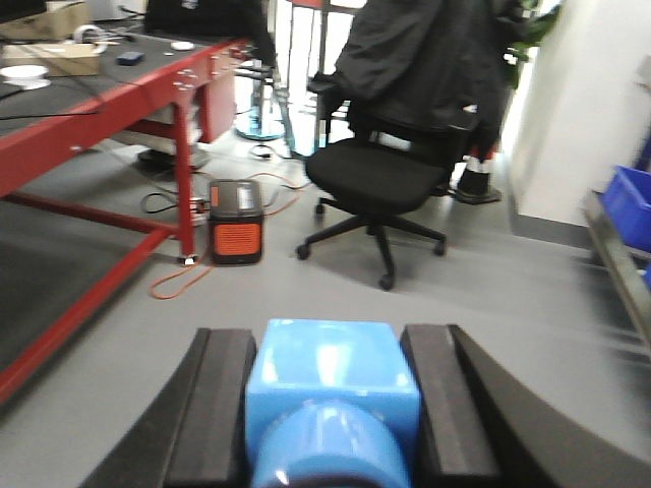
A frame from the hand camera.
Do you think the spot at pixel (60, 51) or the light blue block located at (332, 391) is closer to the camera?
the light blue block located at (332, 391)
Camera-to-spot at pixel (202, 53) range in centimeters? No need to be exact.
174 cm
Estimate the distance from the camera to the spot at pixel (241, 319). Use centimeters. No need to be exact.
173 cm
Judging by depth only, is the spot at pixel (261, 53) nearer to the viewer than the spot at pixel (62, 123)? Yes or no?
no
How much farther from the viewer is the spot at pixel (519, 216) than the spot at pixel (159, 25) in centimeters? No need to be exact.
36 cm
